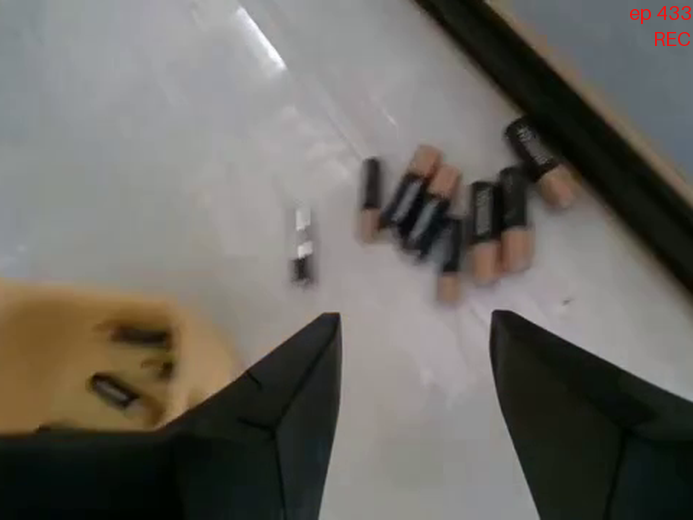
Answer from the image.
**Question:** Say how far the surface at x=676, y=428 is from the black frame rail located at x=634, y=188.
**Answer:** About 17.6 cm

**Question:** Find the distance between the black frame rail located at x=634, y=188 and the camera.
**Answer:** About 19.8 cm

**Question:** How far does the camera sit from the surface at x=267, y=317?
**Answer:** About 24.3 cm

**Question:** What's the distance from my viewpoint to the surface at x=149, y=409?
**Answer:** About 24.2 cm

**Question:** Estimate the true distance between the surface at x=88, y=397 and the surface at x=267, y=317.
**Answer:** About 10.5 cm

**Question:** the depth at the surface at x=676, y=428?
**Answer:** About 5.4 cm

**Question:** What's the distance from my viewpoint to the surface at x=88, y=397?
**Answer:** About 25.3 cm

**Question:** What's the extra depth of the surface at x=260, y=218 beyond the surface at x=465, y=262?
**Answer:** About 4.2 cm

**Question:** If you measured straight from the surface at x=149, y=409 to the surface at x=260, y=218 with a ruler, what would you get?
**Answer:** About 11.3 cm

